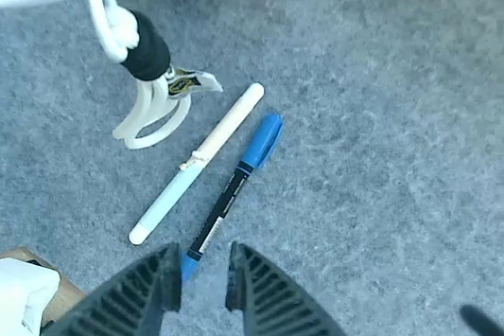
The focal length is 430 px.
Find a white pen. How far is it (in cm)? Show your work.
Location: (189, 170)
Endpoints: (130, 242), (259, 84)
Span in the image = √((259 − 130)² + (242 − 84)²) = 204 px
True span ≈ 14.4 cm
Depth = focal length × true span / span in the image = 430 × 14.4 / 204 = 30.4 cm
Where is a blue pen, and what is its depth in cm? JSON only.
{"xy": [265, 139], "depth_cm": 29.6}
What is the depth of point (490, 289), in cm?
28.4
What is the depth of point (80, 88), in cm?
32.4
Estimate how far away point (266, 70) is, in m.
0.313
